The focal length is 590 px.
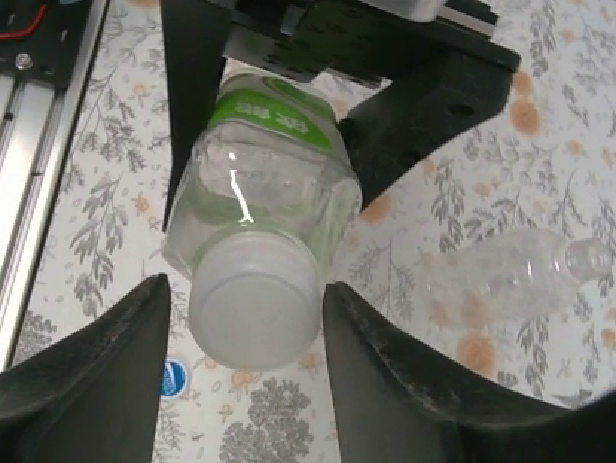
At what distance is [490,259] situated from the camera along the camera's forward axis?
1.509 ft

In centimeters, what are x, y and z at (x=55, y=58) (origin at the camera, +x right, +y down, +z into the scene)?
(-19.4, -13.3, 43.1)

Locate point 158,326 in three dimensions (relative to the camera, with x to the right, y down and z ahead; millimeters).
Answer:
(-34, 22, 132)

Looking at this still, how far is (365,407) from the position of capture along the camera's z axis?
10.0 centimetres

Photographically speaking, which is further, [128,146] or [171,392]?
[128,146]

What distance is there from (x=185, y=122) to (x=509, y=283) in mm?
316

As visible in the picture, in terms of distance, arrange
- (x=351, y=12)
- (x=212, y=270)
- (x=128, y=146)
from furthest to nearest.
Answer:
(x=128, y=146) → (x=351, y=12) → (x=212, y=270)

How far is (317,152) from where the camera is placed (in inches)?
7.11

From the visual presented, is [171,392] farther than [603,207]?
No

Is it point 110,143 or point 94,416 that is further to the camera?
point 110,143

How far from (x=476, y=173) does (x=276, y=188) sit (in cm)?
45.8

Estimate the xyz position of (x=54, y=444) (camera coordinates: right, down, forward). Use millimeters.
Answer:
(-28, 24, 63)

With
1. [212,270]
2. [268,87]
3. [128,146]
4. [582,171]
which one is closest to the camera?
[212,270]

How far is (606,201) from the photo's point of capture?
0.65 m

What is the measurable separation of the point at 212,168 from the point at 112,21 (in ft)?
1.20

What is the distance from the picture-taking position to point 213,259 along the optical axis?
140 mm

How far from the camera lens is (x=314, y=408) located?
0.47m

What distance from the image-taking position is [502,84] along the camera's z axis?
0.556ft

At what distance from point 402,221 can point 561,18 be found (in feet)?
1.15

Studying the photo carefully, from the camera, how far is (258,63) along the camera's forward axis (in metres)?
0.24

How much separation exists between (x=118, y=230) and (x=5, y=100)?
5.11 inches

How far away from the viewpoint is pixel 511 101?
2.070 ft

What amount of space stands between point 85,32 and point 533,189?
1.487 feet
